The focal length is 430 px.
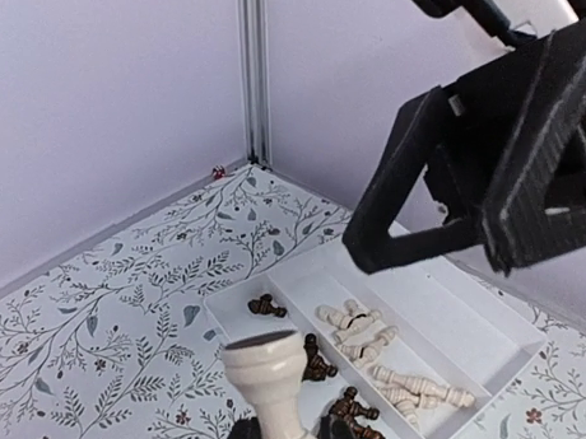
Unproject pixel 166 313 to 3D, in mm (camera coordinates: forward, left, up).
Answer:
(470, 143, -107)

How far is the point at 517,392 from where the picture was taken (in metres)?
0.38

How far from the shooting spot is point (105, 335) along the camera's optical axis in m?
0.44

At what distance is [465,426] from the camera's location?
32.8cm

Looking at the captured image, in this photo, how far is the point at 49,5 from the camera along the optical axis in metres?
0.42

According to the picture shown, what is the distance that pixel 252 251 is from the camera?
557 mm

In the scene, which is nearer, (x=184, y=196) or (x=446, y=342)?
(x=446, y=342)

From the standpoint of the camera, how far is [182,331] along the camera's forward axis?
17.76 inches

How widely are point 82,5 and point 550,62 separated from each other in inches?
20.83

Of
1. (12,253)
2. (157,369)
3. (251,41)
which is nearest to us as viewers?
(157,369)

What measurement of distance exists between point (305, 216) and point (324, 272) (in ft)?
0.40

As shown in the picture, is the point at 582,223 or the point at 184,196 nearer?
the point at 582,223

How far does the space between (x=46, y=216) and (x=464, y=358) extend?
21.60 inches

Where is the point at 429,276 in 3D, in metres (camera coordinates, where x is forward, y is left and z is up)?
(0.514, -0.168, -0.071)

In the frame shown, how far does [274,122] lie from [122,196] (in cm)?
29.1

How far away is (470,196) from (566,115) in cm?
7.2

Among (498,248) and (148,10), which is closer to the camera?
(498,248)

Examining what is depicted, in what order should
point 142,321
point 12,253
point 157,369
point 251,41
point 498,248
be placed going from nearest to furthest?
point 498,248 → point 157,369 → point 142,321 → point 12,253 → point 251,41

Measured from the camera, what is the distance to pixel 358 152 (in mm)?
647

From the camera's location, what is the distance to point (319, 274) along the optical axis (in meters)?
0.52

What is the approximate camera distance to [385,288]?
500 millimetres

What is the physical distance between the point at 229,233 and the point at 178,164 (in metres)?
0.17

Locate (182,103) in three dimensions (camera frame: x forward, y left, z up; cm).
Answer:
(63.5, 16.9, 17.7)
